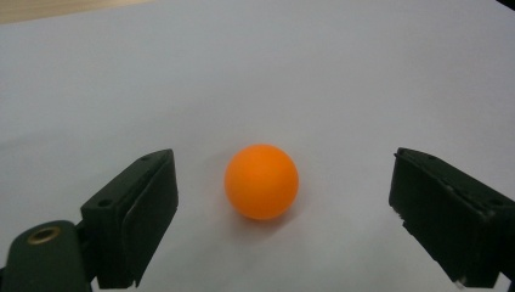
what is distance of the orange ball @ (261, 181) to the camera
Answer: In camera coordinates, the orange ball @ (261, 181) has a depth of 5.1 inches.
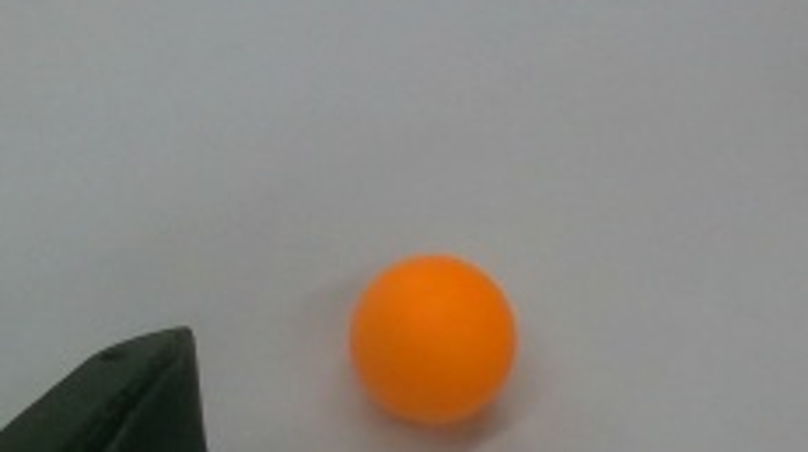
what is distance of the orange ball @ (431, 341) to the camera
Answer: In camera coordinates, the orange ball @ (431, 341) has a depth of 6.6 inches.
